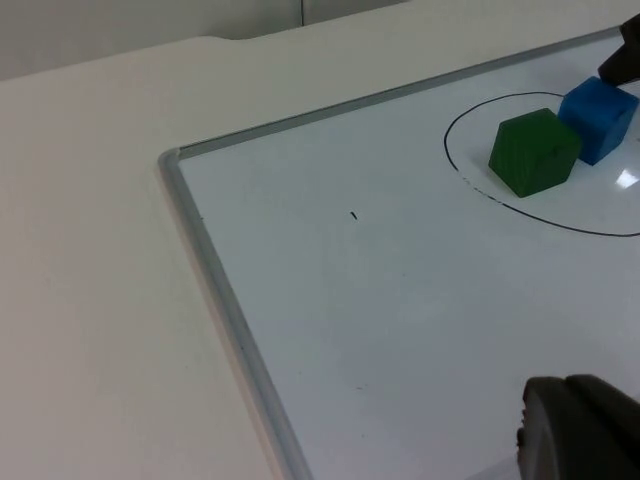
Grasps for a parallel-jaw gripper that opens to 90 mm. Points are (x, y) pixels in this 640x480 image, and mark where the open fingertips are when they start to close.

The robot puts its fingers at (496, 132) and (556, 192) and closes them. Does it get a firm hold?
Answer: Yes

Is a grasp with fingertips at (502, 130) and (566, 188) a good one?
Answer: Yes

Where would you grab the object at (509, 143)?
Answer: [[489, 171], [589, 157]]

